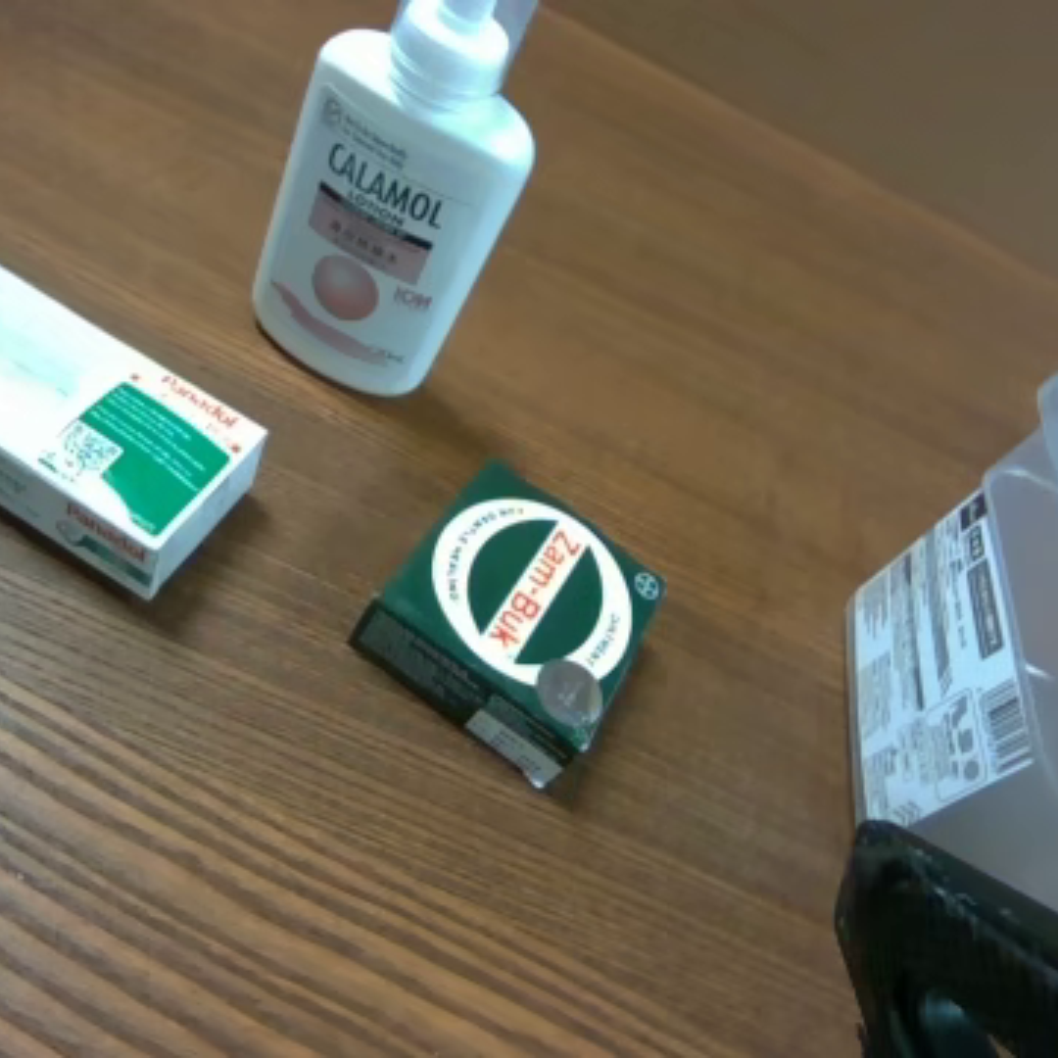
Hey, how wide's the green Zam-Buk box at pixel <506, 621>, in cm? 6.1 cm
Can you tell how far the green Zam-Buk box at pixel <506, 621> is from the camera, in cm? 24.0 cm
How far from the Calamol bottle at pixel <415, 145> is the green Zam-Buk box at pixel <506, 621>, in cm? 12.2 cm
